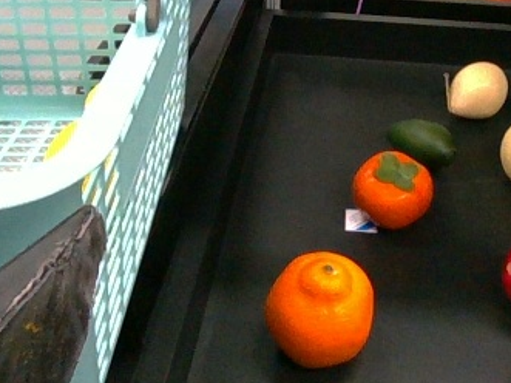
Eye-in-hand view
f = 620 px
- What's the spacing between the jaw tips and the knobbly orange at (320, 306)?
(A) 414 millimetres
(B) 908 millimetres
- (A)
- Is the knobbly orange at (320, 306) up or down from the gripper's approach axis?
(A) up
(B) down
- (B)
